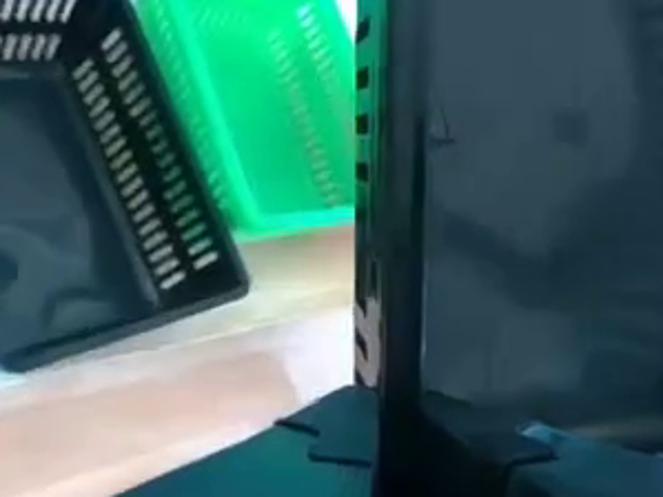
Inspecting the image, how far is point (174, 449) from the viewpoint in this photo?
0.480 meters

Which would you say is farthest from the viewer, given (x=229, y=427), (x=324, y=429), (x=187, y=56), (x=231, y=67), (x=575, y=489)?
(x=229, y=427)

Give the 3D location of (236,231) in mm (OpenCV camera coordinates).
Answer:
(-44, -7, 330)

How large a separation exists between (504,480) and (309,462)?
17 mm

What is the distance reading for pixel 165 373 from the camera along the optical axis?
0.501 m

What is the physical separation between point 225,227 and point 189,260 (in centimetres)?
2.4

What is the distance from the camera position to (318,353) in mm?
601

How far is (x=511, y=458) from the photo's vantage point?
61 millimetres

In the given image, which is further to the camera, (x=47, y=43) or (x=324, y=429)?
(x=47, y=43)

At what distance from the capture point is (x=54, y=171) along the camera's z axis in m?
0.333

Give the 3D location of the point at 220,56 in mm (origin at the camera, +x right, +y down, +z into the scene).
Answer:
(-64, -110, 420)

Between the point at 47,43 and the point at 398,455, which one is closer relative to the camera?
the point at 398,455

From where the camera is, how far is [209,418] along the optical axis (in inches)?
20.03

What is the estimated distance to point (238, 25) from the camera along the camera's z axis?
0.425 metres

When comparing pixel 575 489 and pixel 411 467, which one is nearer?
pixel 575 489

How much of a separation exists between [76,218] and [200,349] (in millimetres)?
218

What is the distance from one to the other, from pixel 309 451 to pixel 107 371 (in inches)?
17.14

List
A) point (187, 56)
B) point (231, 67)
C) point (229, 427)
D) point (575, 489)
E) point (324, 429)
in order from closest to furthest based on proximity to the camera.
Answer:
point (575, 489), point (324, 429), point (187, 56), point (231, 67), point (229, 427)

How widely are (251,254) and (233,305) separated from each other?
0.113 ft

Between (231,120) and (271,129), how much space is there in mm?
28

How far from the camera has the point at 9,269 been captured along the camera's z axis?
0.987ft

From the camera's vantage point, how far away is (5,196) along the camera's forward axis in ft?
1.028

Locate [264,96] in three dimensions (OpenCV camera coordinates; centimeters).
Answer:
(-4.0, -9.0, 43.7)
